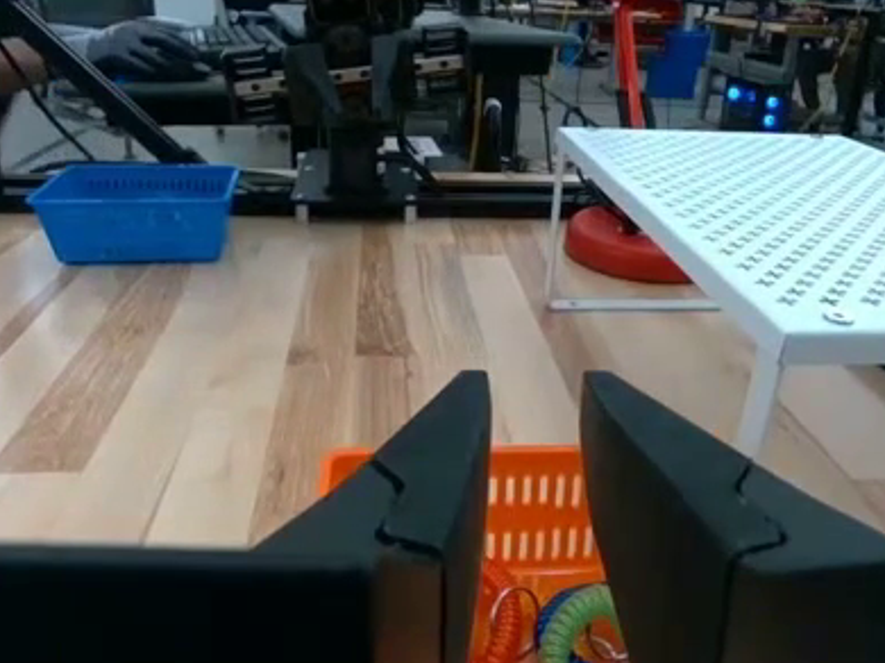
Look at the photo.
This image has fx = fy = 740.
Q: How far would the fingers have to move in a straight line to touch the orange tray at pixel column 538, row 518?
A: around 0.216 m
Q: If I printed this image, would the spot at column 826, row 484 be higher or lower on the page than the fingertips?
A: lower
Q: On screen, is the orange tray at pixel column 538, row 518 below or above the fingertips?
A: below
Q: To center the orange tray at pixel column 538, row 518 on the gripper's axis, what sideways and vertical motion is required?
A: 0.019 m to the right; 0.147 m down
